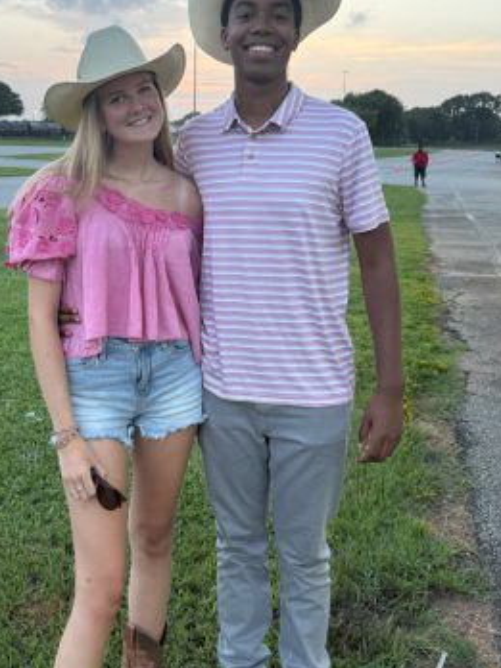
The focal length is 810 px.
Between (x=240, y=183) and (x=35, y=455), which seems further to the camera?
(x=35, y=455)

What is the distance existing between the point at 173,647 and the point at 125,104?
68.6 inches

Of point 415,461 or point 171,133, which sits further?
point 415,461

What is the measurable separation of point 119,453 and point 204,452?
0.95ft

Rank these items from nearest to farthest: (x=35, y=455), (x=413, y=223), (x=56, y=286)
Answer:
(x=56, y=286), (x=35, y=455), (x=413, y=223)

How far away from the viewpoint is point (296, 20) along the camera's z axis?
83.6 inches

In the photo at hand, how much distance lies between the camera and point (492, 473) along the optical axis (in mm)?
4185

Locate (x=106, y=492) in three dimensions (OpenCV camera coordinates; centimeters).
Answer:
(-34, 37, 196)

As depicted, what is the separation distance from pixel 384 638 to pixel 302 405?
112 cm

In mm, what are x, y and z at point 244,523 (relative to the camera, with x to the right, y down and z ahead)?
(-18, 508, 2258)

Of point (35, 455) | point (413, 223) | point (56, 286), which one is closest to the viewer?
point (56, 286)

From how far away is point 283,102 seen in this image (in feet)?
6.53

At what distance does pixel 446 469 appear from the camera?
4198 millimetres

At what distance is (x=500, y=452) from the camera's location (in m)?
4.48

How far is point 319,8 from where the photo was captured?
2211 mm

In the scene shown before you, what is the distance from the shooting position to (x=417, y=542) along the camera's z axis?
3.34 m

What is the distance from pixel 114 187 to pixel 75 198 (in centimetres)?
10

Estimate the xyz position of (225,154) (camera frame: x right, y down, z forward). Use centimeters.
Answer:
(-6, -46, 203)

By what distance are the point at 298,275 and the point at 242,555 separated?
0.83 meters

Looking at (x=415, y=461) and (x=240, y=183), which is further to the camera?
(x=415, y=461)

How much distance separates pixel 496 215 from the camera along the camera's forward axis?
19.6 meters

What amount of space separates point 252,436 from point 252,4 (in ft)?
3.63

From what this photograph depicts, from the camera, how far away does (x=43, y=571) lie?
309 centimetres
